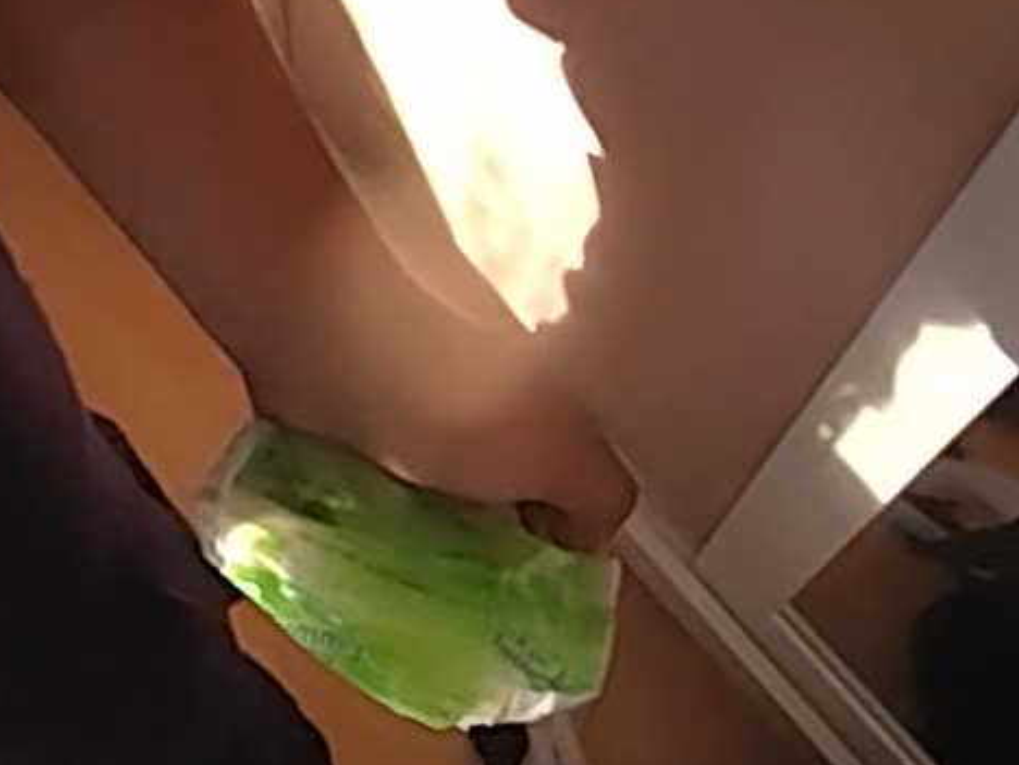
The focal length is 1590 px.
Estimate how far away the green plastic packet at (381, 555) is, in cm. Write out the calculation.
Edges: (192, 516), (609, 670)
Actual span ~ 13.3 cm
Apparent span = sqrt((609 - 192)**2 + (670 - 516)**2) = 445 px
Depth = focal length * actual span / apparent span = 1590 * 13.3 / 445 = 47.5 cm
